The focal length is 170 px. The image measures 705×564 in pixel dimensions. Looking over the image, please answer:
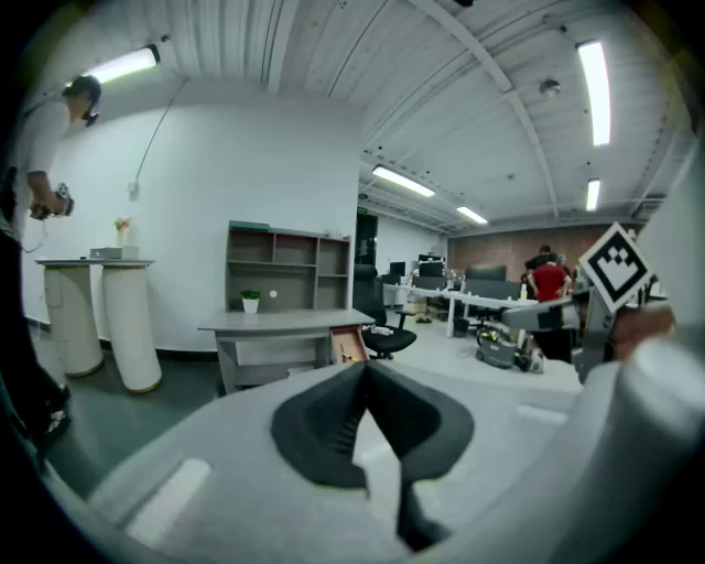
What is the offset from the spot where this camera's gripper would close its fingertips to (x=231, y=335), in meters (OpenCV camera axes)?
(-0.669, 0.229, 0.601)

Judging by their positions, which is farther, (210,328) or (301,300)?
(301,300)

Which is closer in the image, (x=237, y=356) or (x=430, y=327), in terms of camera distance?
(x=237, y=356)

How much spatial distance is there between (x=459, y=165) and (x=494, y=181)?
83.3 centimetres

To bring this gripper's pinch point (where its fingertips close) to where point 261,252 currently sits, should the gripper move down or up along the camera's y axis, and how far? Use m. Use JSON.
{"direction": "up", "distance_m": 0.258}

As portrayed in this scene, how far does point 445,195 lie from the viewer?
3029 millimetres

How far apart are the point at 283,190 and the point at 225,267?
715 mm

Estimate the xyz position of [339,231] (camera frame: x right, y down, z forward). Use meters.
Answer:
(-0.163, -0.395, 1.304)

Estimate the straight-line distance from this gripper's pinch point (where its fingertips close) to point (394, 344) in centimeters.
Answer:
134.2

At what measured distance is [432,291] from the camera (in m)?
2.82

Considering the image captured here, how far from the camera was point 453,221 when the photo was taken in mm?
4257

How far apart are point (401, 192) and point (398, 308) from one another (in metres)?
3.15

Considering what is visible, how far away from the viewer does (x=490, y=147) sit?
1.53 meters

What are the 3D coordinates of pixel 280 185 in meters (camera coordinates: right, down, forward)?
(-0.618, -0.740, 1.115)

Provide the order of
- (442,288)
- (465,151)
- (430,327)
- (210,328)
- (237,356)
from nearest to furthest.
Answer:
(210,328) → (237,356) → (465,151) → (442,288) → (430,327)

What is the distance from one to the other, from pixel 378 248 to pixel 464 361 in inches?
133.50

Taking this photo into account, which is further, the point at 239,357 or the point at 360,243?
the point at 360,243

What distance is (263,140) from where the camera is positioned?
39.63 inches

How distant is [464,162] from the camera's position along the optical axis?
6.622 ft

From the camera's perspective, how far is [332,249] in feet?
4.42

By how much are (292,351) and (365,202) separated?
3690 mm

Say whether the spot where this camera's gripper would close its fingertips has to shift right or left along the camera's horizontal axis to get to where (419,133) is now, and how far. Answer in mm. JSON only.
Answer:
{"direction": "right", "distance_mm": 750}

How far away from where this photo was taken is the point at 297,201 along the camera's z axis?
1188mm

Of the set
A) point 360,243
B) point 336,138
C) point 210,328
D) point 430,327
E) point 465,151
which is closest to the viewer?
point 210,328

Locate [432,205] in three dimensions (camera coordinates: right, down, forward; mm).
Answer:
(1793, -1875, 3740)

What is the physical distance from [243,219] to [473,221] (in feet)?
18.32

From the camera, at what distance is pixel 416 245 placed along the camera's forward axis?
16.343ft
